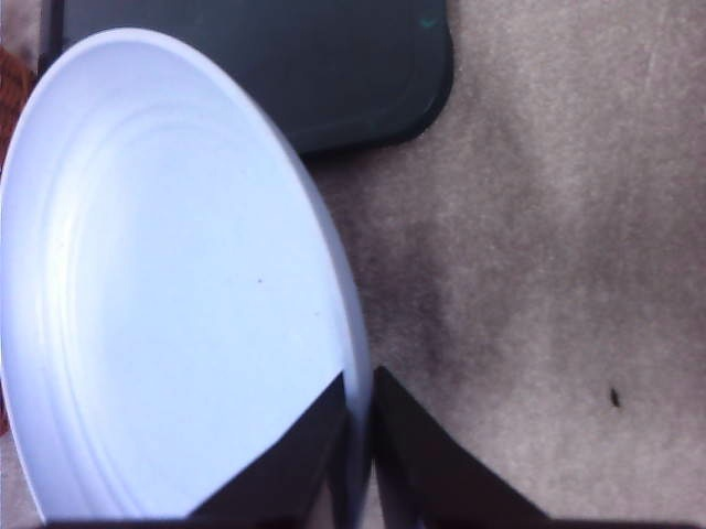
Q: Please report the distance between the lens and the plate at [167, 287].
A: It's about 18.1 cm away.
Q: Please report the distance between the lens and the surface at [639, 54].
A: It's about 15.2 cm away.
Q: Please report the distance between the lens and the surface at [250, 84].
A: It's about 22.5 cm away.
Q: Please report the distance between the lens and the surface at [435, 189].
A: It's about 18.2 cm away.
Q: Please report the distance between the lens and the surface at [145, 301].
A: It's about 19.1 cm away.
Q: Please report the distance between the lens and the surface at [579, 335].
A: It's about 15.4 cm away.
